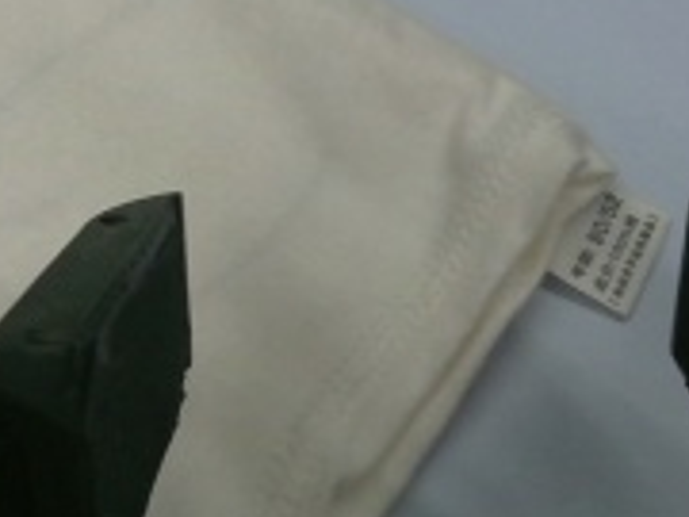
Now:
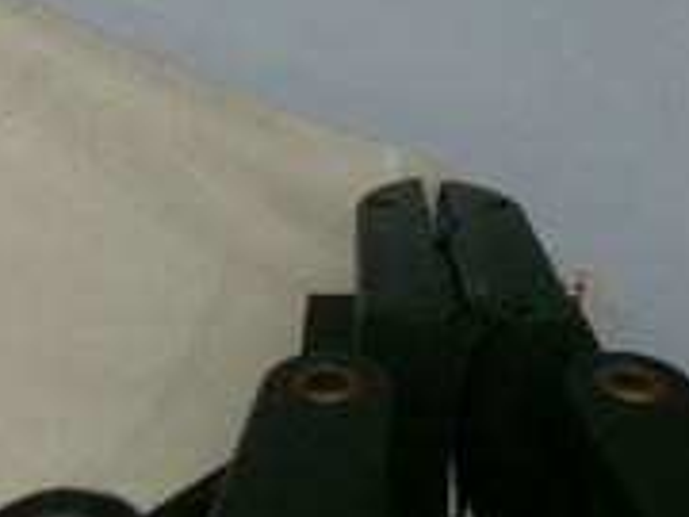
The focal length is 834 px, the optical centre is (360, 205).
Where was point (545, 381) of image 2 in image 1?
on the gripper
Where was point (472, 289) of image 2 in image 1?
on the gripper
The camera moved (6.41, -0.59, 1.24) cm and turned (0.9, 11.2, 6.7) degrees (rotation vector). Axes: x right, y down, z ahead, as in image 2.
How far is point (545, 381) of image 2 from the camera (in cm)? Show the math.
In image 1: it moves with the camera, so can't triangulate
Depth by eye ≈ 7.8 cm
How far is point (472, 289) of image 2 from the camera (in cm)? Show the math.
In image 1: it moves with the camera, so can't triangulate
Depth by eye ≈ 8.5 cm
